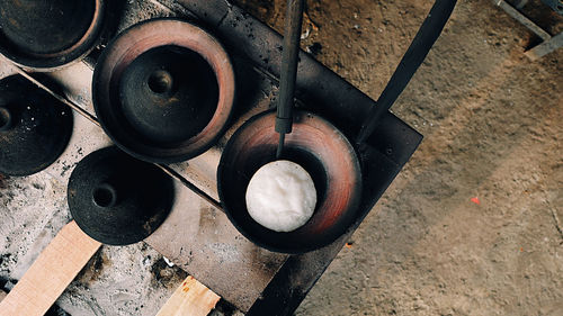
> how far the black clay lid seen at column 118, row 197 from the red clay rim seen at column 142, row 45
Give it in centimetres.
~19.5 cm.
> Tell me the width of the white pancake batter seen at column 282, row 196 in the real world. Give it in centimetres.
~8.5 cm.
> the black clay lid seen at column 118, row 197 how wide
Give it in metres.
~0.141 m.
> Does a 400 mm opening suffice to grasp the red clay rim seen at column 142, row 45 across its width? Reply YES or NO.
YES.
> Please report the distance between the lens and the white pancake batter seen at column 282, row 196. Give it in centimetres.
~57.0 cm.
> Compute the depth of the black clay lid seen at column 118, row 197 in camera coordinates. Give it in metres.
~0.605 m.
